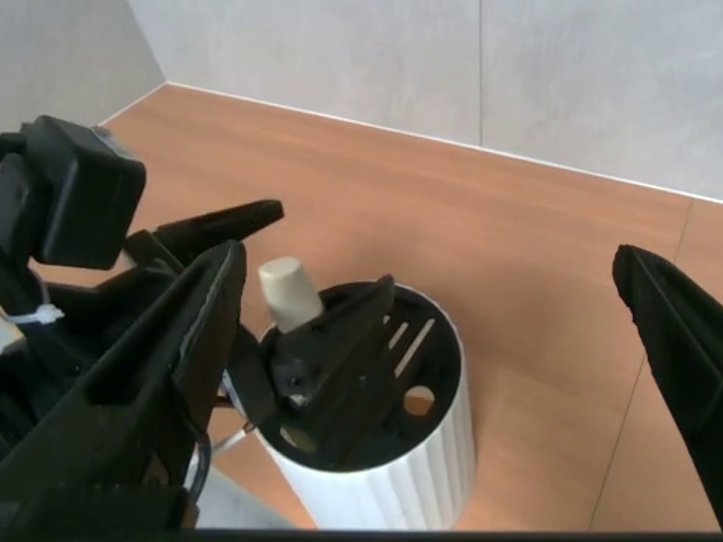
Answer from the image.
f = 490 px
So how far away from us is the point at (390,51) in this picture?
(A) 47.2 cm (B) 77.2 cm
-> B
Need the camera-distance difference: the point at (362,62) minus the point at (684,518).
(A) 40.5 cm (B) 84.6 cm
-> A
If I'm looking through this camera, how far away is the point at (424,51)?
(A) 24.5 cm (B) 42.5 cm (C) 127.7 cm (D) 73.7 cm
-> D
How far off is the point at (699,210) from whoever took this picture?
(A) 63.0 cm (B) 8.1 cm (C) 16.1 cm (D) 31.8 cm
-> A
What distance is the point at (353,48) from the camera at?
(A) 81.2 cm (B) 387.2 cm (C) 177.3 cm
-> A
